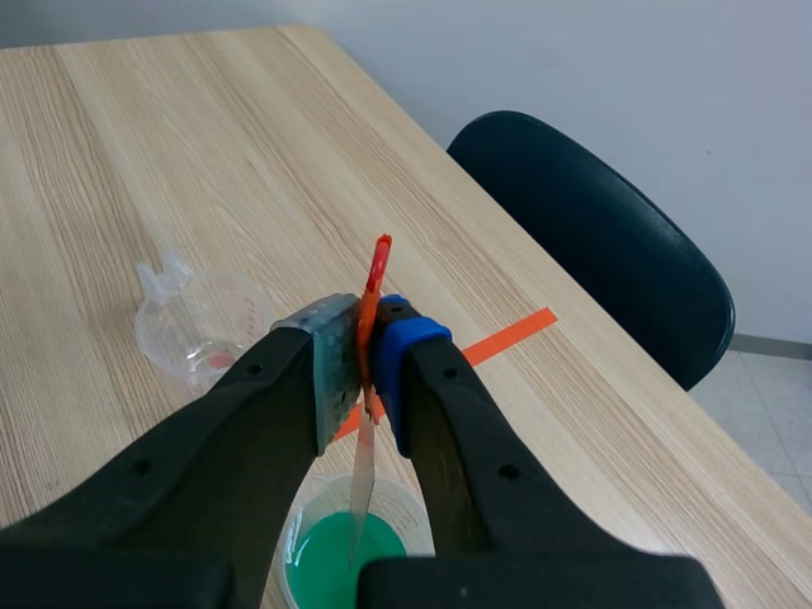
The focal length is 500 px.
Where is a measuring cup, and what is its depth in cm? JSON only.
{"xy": [198, 320], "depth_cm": 43.5}
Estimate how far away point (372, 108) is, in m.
0.719
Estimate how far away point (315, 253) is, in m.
0.529
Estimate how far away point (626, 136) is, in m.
0.977
